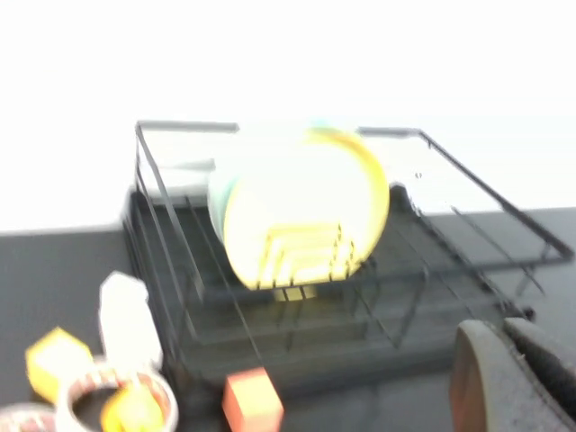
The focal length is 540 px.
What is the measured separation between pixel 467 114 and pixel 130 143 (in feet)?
1.66

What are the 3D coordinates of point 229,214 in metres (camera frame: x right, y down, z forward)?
(-0.059, -0.010, 0.577)

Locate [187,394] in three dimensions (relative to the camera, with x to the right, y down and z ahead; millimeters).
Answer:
(-89, 157, 500)

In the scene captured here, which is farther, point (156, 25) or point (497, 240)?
point (497, 240)

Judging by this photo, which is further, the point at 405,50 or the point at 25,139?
the point at 405,50

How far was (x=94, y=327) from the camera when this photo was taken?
56.9 cm

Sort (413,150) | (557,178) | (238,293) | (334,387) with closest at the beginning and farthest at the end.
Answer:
(238,293) → (334,387) → (413,150) → (557,178)

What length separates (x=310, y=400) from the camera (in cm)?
53.3

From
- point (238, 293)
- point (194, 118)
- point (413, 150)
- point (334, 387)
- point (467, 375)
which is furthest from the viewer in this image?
point (413, 150)

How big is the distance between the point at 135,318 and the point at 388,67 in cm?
46.7

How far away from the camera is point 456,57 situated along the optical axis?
780 mm

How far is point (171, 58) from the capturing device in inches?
25.04

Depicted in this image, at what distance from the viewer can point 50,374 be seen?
47.1cm

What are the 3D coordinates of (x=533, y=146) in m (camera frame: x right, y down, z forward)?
(0.422, -0.132, 0.932)

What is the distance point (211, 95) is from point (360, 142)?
0.650 feet

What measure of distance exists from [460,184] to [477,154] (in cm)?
5.6

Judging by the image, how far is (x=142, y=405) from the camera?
0.46m

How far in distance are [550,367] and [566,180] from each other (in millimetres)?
1045

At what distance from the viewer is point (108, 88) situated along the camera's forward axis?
630 millimetres

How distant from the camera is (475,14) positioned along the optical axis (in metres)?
0.75

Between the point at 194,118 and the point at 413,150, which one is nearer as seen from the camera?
the point at 194,118

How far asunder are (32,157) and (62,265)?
0.13 m

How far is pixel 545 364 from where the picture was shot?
0.09 m
